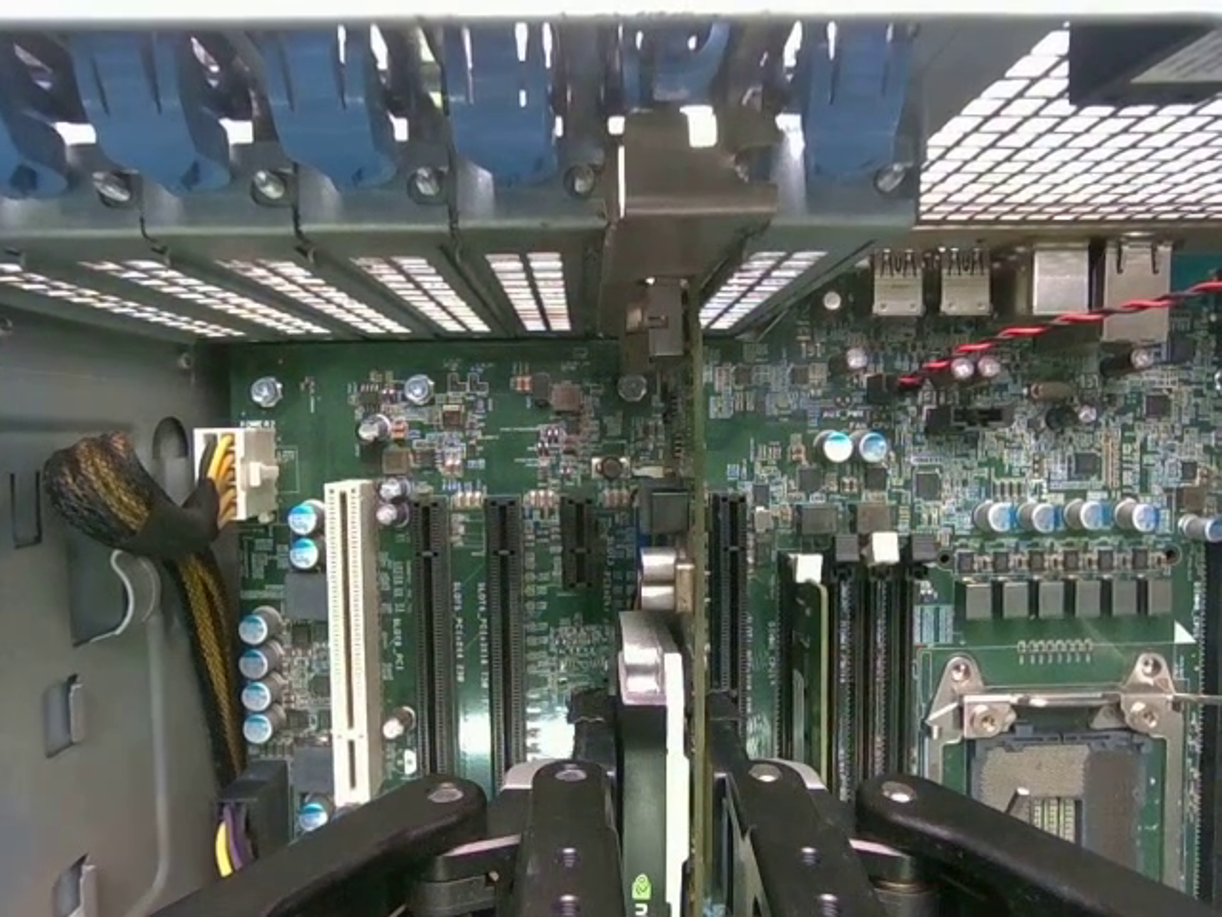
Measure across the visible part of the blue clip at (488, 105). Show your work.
Actual size ≈ 1.2 cm
Edge pixels: (450, 107), (551, 102)
Size in the image = sqrt((551 - 450)^2 + (107 - 102)^2) = 101 px
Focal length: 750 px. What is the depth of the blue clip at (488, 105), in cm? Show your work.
Distance = focal length * actual size / size in the image = 750 * 1.2 / 101 = 8.9 cm
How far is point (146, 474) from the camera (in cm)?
14.6
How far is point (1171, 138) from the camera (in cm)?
12.6
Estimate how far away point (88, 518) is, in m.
0.138
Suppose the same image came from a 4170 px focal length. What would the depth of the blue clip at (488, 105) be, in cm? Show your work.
Distance = focal length * actual size / size in the image = 4170 * 1.2 / 101 = 49.5 cm
